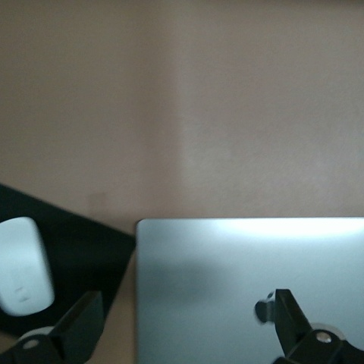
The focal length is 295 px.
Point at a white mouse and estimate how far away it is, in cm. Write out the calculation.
Position in the image: (18, 264)
Edge pixels: (4, 221), (30, 314)
Apparent size = √((30 − 4)² + (314 − 221)²) = 97 px
Physical size ≈ 11.0 cm
Depth = focal length × physical size ÷ apparent size = 295 × 11.0 ÷ 97 = 33.5 cm
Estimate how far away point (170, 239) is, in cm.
34.8
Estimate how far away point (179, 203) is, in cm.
35.8
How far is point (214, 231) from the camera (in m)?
0.351
